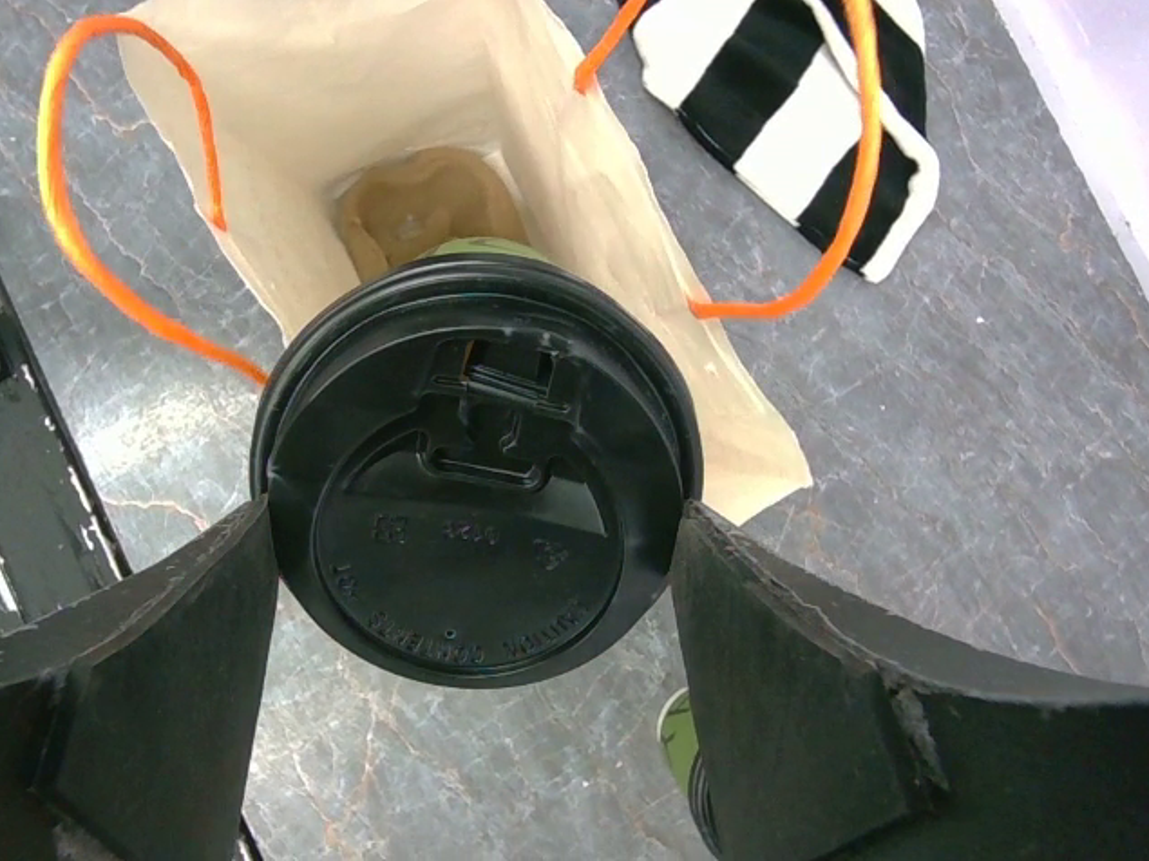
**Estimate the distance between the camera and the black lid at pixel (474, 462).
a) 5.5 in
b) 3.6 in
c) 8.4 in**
a) 5.5 in

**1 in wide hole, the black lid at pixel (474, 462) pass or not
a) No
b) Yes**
a) No

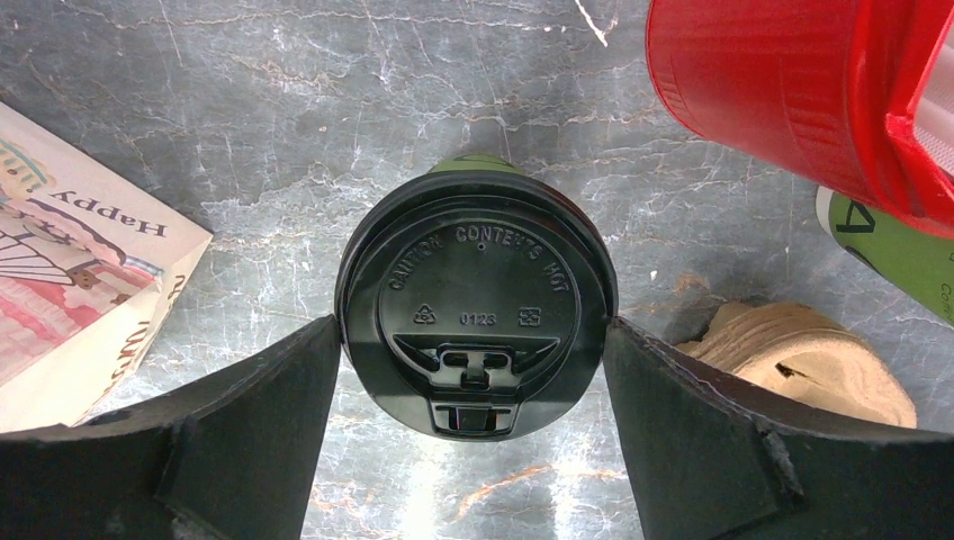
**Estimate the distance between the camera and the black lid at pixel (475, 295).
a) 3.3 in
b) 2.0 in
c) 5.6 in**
c) 5.6 in

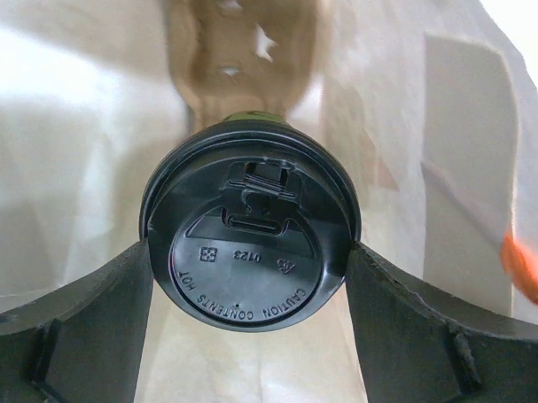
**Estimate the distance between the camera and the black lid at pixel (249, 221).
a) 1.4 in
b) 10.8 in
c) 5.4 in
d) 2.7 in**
c) 5.4 in

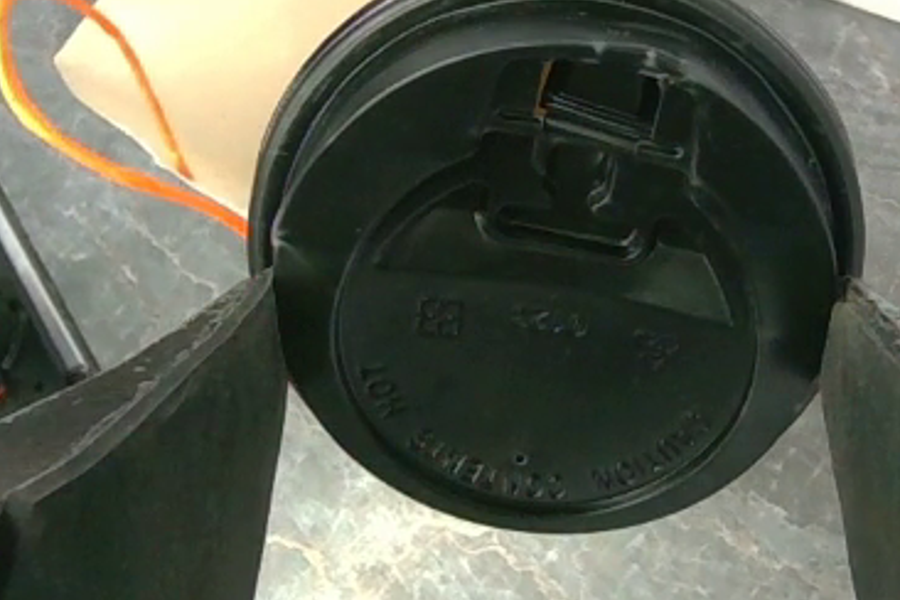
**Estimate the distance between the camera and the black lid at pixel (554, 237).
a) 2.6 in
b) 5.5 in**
b) 5.5 in

